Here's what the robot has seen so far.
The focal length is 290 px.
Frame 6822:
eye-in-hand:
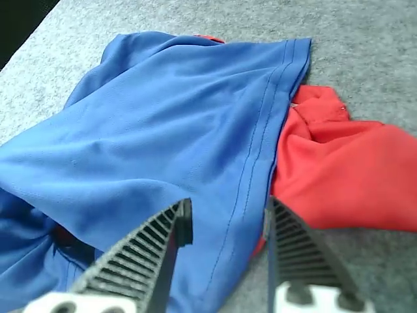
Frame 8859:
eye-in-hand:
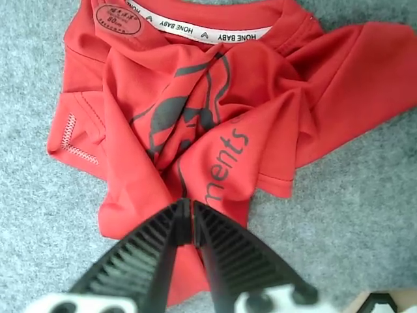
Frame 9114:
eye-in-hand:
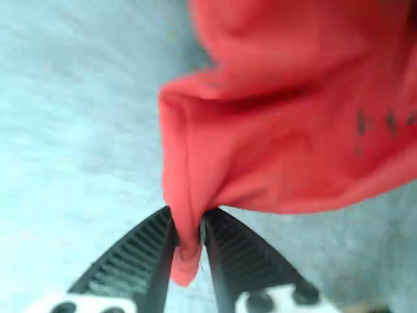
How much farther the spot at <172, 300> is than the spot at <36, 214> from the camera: 2.7 centimetres.
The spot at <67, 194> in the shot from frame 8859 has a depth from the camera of 26.4 centimetres.
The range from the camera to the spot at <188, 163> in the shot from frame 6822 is 20.4 centimetres.
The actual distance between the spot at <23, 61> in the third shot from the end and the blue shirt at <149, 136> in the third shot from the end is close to 25.1 centimetres.
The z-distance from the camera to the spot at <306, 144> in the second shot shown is 17.9 centimetres.
